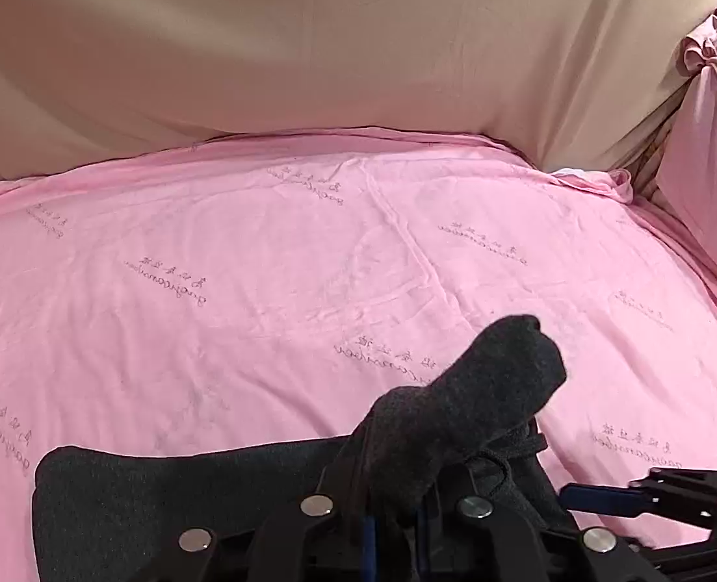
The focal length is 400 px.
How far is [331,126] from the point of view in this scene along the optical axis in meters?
0.516

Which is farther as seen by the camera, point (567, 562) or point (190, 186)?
point (190, 186)

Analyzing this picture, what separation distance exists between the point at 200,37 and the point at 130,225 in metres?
0.214

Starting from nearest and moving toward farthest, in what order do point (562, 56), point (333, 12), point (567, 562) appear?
1. point (567, 562)
2. point (333, 12)
3. point (562, 56)

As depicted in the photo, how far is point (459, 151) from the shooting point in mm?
591

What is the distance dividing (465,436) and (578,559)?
4.5 cm

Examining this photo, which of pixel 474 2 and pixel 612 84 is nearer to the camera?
pixel 474 2

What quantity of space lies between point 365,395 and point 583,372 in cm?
21.0

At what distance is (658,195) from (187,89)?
0.835 meters

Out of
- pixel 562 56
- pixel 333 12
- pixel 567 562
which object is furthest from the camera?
pixel 562 56

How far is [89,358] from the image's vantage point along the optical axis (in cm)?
26.9

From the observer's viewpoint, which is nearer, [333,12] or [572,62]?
[333,12]

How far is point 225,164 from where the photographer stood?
483 millimetres

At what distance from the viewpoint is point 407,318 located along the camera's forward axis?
35.0cm

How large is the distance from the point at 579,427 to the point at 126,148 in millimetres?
583

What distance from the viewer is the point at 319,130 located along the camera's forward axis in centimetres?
51.6

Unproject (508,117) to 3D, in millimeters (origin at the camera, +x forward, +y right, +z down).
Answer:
(560, 230, -283)

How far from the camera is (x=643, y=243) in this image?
22.12 inches

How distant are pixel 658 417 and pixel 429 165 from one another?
444 mm

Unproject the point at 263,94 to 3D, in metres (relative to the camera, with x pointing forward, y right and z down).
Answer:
(0.423, -0.115, -0.234)

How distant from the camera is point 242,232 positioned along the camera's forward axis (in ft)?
1.321

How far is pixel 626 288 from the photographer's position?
45.0cm

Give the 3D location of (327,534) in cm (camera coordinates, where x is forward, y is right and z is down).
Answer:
(7.1, -0.8, 5.0)
